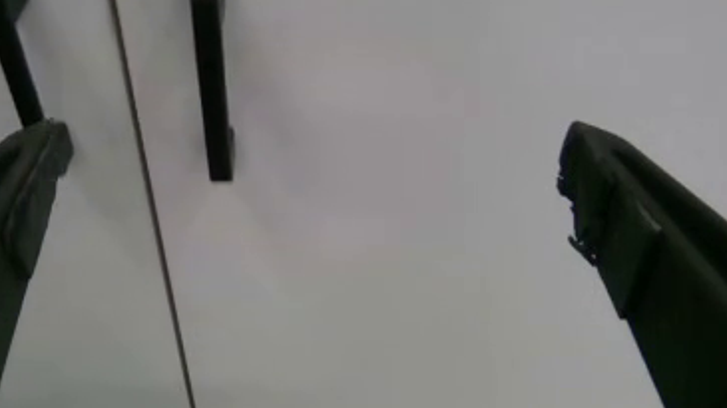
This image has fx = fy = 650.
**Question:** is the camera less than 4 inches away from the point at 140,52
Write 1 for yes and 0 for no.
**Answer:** 0

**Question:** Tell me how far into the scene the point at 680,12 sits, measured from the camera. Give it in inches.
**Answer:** The camera sees the point at 680,12 at a depth of 10.9 inches.

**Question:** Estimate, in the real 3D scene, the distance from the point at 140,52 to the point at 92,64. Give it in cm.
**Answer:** A string stretched from the point at 140,52 to the point at 92,64 would measure 2.3 centimetres.

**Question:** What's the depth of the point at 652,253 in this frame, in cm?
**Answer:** The distance from the camera to the point at 652,253 is 10.5 centimetres.

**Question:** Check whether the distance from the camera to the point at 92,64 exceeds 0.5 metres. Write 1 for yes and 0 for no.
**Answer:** 0

